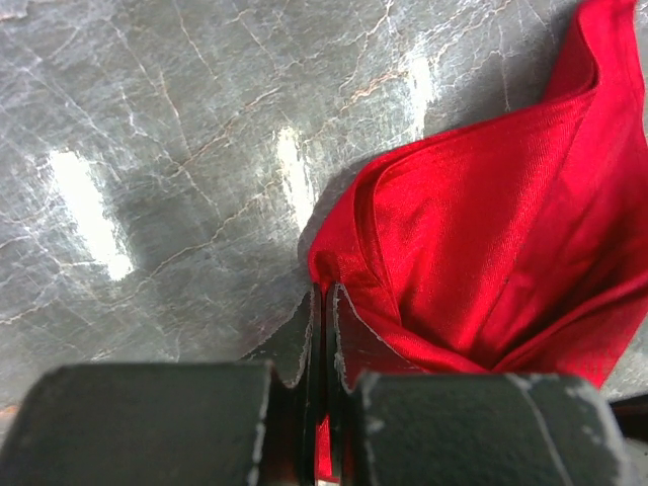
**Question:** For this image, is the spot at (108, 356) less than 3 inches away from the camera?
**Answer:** no

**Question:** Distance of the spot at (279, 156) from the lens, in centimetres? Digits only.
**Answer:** 13.4

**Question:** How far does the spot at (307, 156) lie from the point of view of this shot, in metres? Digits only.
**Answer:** 0.138

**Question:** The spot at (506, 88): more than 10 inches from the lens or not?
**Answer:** no

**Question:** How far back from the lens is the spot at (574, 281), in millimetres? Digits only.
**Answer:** 210

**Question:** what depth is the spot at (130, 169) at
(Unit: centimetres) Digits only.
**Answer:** 11.8

